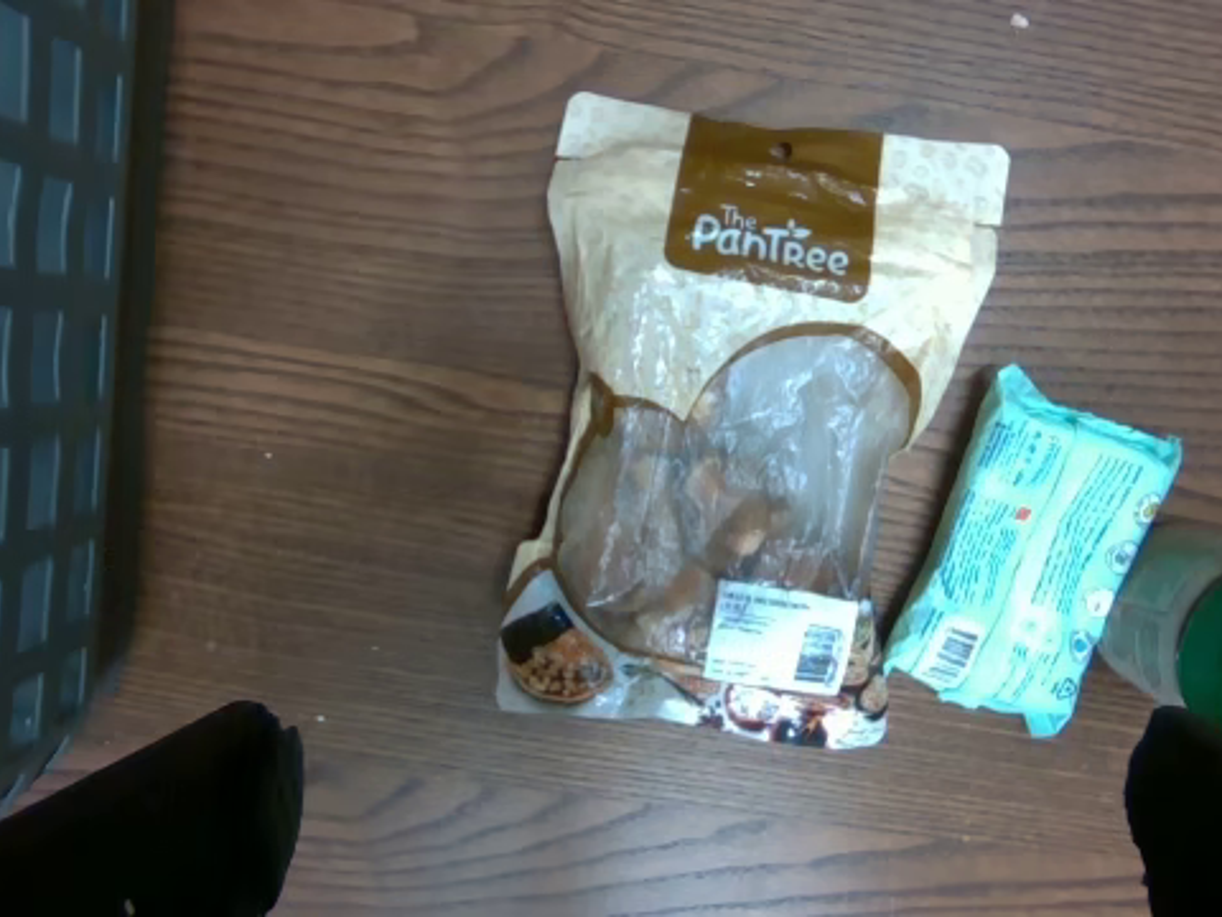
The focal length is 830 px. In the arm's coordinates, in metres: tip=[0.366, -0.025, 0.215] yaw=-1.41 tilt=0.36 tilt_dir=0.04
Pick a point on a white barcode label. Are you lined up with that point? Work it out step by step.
White barcode label: pixel (782, 632)
Where the gripper would land: (658, 504)
Offset right in the image ≈ 0.043 m
Offset up in the image ≈ -0.045 m
Image right, in the arm's axes = (cos(yaw), sin(yaw)) = (cos(-1.41), sin(-1.41)) = (0.160, -0.987)
Image up, in the arm's axes = (-sin(yaw), cos(yaw)) = (0.987, 0.160)
Move = offset right · image right + offset up · image up = 0.043 · (0.160, -0.987) + (-0.045) · (0.987, 0.160) = (-0.038, -0.050) m
Target = tip + move = (0.366, -0.025) + (-0.038, -0.050) = (0.328, -0.075) m
Distance to move = √((-0.038)² + (-0.050)²) = 0.063 m
Lined up (within 0.02 m)? 0.063 ≥ 0.02, so no
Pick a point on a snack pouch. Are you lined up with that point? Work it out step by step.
Snack pouch: pixel (777, 253)
Where the gripper would land: (658, 504)
Offset right in the image ≈ 0.039 m
Offset up in the image ≈ 0.085 m
Image right, in the arm's axes = (cos(yaw), sin(yaw)) = (cos(-1.41), sin(-1.41)) = (0.160, -0.987)
Image up, in the arm's axes = (-sin(yaw), cos(yaw)) = (0.987, 0.160)
Move = offset right · image right + offset up · image up = 0.039 · (0.160, -0.987) + 0.085 · (0.987, 0.160) = (0.090, -0.025) m
Target = tip + move = (0.366, -0.025) + (0.090, -0.025) = (0.456, -0.050) m
Distance to move = √(0.090² + (-0.025)²) = 0.093 m
Lined up (within 0.02 m)? 0.093 ≥ 0.02, so no
